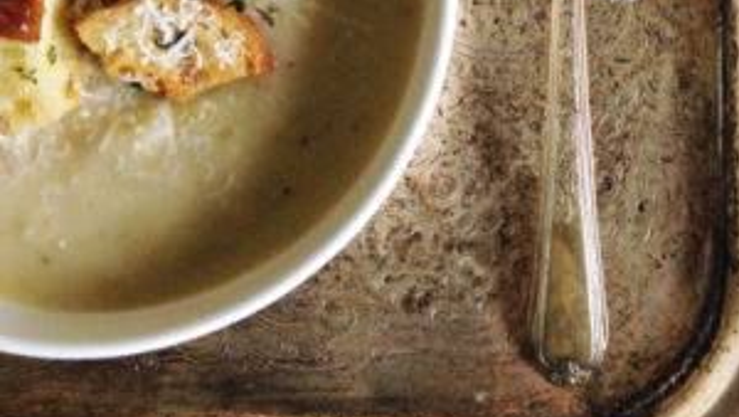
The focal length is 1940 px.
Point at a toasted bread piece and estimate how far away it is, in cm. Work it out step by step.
Location: (176, 43)
Edge pixels: (77, 35), (269, 50)
Span in the image = sqrt((269 - 77)^2 + (50 - 35)^2) = 193 px
Real span ≈ 3.9 cm
Distance = focal length * real span / span in the image = 1940 * 3.9 / 193 = 39.2 cm
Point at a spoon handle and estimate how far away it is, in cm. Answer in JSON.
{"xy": [570, 173], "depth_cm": 42.4}
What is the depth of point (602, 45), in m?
0.438
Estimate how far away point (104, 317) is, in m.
0.400
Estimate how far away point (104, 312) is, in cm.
40.2
